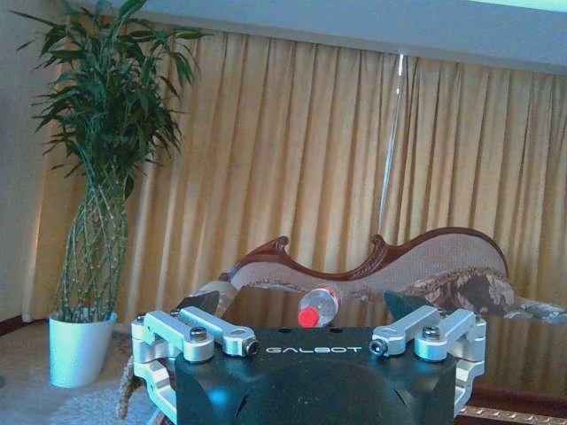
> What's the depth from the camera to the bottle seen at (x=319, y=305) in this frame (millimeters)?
605 millimeters.
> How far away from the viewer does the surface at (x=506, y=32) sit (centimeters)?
209.1 centimeters.
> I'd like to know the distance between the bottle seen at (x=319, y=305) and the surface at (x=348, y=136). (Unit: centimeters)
218.6 centimeters.
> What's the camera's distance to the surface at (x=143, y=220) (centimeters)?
255.1 centimeters.
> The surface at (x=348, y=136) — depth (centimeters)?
261.3 centimeters.
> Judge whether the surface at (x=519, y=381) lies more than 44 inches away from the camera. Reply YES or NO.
NO.
